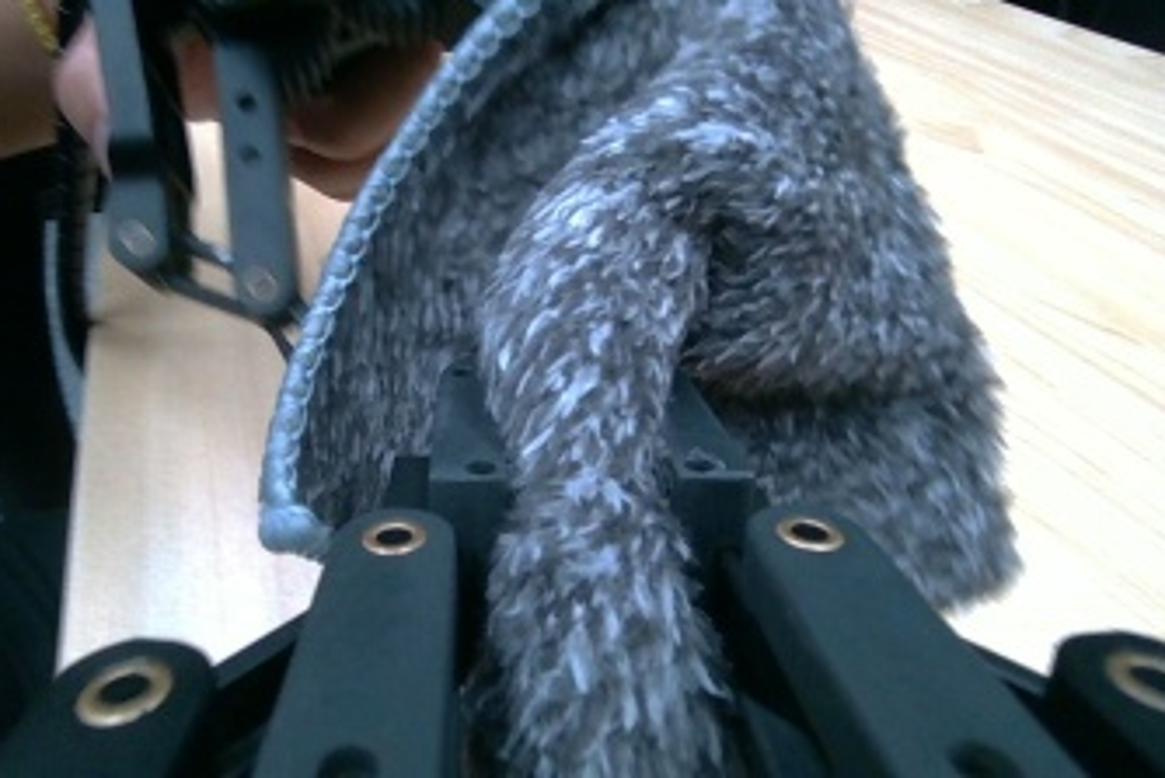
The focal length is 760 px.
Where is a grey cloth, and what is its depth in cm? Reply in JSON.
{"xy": [640, 218], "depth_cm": 8.4}
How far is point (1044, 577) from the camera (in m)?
0.199
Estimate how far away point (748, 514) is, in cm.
7.7
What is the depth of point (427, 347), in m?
0.096
